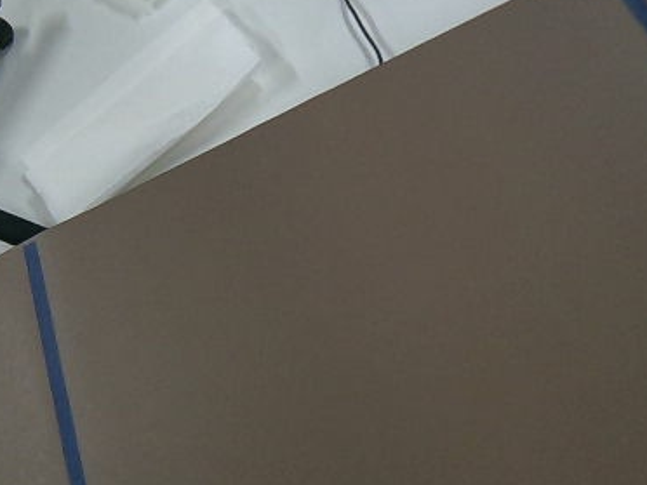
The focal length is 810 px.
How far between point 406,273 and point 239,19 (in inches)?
13.93

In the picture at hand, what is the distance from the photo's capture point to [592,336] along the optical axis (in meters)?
0.393

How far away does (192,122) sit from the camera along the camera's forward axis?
63.5cm

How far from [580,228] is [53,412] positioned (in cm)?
31.6

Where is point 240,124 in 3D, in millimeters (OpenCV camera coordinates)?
(-65, -93, 645)

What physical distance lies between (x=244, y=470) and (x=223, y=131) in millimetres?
303

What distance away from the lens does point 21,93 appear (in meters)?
0.748

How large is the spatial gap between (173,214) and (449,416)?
0.215 meters

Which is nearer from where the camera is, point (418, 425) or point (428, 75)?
point (418, 425)

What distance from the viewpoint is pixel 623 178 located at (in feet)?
1.387

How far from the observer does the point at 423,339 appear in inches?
16.54

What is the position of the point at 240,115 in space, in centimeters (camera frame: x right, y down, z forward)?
(-6.5, -10.0, 64.8)

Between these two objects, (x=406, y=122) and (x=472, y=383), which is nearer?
(x=472, y=383)

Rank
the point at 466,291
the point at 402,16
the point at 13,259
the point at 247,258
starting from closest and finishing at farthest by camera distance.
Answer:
the point at 466,291
the point at 247,258
the point at 13,259
the point at 402,16

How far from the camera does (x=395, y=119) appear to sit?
1.582 feet

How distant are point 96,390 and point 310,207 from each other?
0.539 feet

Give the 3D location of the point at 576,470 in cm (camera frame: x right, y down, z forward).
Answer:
(11.8, 10.6, 36.9)

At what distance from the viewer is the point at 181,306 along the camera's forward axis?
47.5cm

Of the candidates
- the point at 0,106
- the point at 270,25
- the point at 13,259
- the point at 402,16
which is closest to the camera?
the point at 13,259

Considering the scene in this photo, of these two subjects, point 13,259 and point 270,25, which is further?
point 270,25

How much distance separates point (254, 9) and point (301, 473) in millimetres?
432

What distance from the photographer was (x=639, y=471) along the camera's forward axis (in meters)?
0.361

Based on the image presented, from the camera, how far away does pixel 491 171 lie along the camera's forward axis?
44.8 centimetres
